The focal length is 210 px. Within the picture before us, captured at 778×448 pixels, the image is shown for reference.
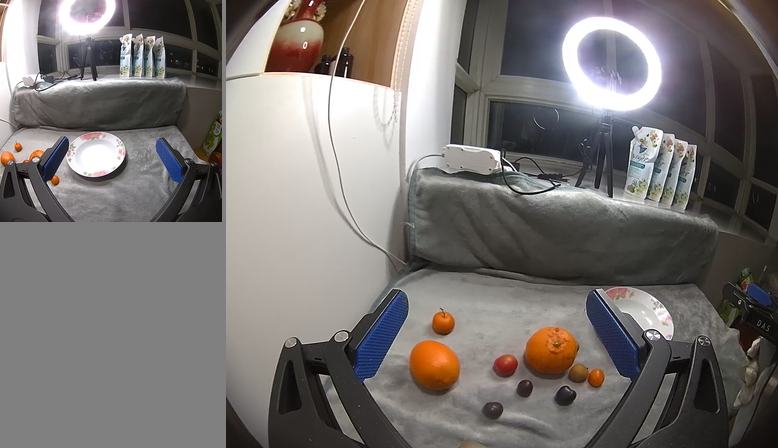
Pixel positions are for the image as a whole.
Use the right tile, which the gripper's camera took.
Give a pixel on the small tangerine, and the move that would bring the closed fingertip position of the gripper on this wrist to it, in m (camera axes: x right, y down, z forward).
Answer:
(444, 322), offset (-0.086, 0.114, 0.174)

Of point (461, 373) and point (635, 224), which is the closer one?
point (461, 373)

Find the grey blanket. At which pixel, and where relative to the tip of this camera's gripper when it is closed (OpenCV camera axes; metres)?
(502, 296), offset (0.009, 0.099, 0.273)

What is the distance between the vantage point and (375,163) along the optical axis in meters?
0.315

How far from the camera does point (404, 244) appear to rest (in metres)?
0.467

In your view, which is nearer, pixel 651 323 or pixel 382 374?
pixel 382 374

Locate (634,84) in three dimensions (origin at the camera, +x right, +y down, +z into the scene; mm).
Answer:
(340, -361, 353)

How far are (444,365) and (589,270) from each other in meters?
0.351

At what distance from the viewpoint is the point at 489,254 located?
0.452 m

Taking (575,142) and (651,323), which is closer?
(651,323)

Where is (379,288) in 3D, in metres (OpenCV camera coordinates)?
(-0.238, 0.119, 0.366)

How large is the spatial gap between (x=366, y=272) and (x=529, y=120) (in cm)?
108.8

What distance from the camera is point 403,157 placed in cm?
39.7

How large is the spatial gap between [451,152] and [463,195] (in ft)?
0.345

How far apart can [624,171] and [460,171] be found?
1070 millimetres

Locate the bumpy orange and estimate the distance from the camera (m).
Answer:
[550, 350], 0.242 m

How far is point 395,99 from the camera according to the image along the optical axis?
321 millimetres

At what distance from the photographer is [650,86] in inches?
13.07

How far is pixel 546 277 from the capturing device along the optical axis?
464 millimetres

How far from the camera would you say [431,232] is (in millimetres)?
424
